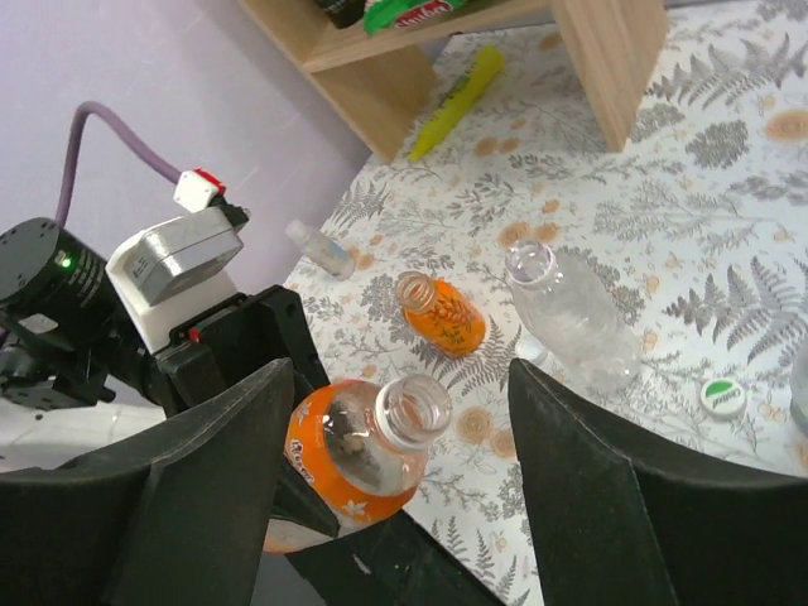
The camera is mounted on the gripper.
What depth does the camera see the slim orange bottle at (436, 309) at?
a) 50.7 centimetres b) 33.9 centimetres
a
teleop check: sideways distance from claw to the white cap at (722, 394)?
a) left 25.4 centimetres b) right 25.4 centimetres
b
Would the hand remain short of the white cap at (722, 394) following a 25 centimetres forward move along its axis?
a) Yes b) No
b
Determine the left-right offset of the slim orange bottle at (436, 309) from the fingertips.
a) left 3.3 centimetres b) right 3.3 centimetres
b
